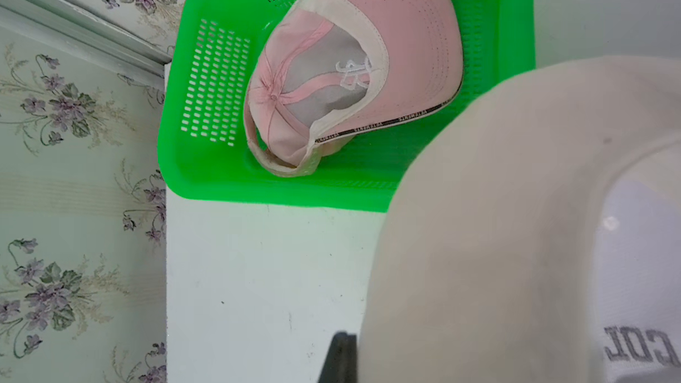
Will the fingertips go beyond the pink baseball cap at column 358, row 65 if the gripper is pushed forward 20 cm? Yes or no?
no
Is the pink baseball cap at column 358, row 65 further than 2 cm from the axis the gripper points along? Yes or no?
yes
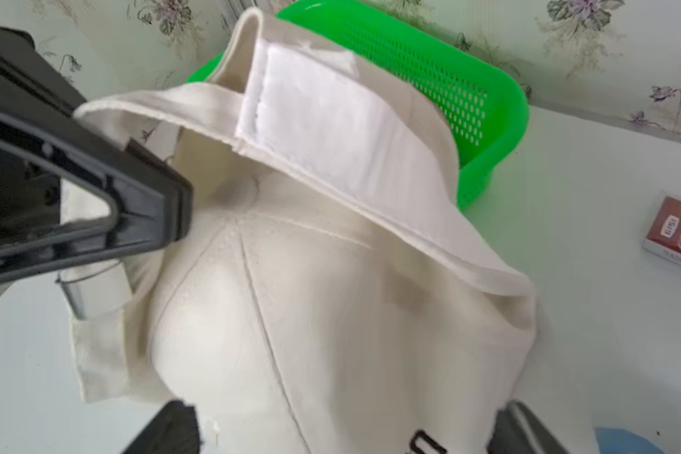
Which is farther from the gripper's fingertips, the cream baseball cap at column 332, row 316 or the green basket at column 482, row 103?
the green basket
